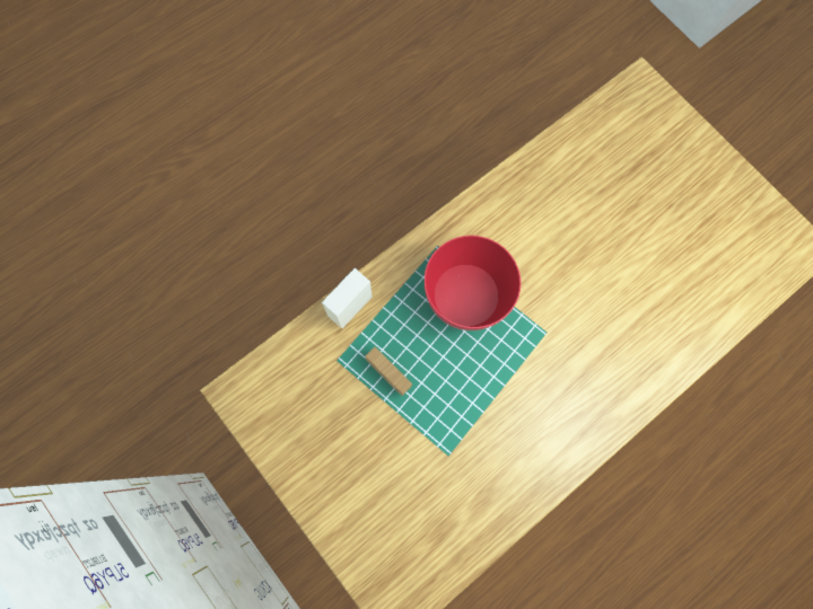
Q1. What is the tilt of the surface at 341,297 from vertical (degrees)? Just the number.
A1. 90

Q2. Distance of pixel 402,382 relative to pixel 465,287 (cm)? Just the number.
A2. 21

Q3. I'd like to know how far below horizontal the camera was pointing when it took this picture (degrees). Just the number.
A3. 76

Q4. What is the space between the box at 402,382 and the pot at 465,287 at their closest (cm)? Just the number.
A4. 11

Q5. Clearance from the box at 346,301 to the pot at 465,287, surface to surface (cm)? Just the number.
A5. 9

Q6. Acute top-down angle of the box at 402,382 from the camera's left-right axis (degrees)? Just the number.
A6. 45

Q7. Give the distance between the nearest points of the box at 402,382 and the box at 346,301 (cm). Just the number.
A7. 7

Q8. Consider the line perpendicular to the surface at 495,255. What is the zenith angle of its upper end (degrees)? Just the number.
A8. 79

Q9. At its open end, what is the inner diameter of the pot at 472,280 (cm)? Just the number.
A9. 15

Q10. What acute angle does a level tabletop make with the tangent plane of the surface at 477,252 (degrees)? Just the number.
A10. 76

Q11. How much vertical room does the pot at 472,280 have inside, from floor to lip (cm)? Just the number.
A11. 9

